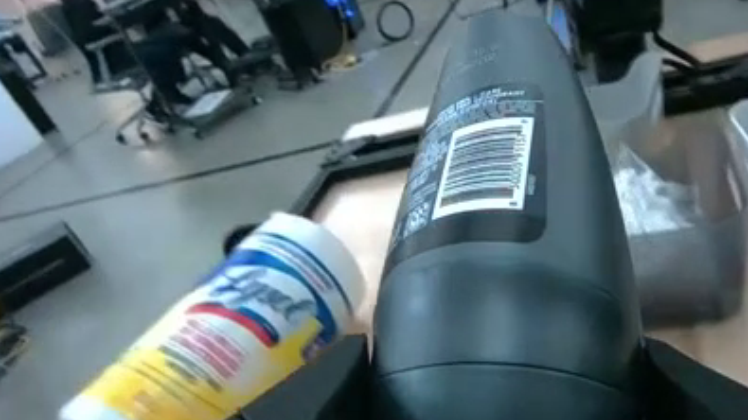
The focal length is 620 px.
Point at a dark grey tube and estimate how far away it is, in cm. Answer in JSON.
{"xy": [498, 252], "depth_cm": 9.2}
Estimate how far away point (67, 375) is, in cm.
227.0
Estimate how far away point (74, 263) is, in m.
3.024
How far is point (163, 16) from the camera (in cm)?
405.5
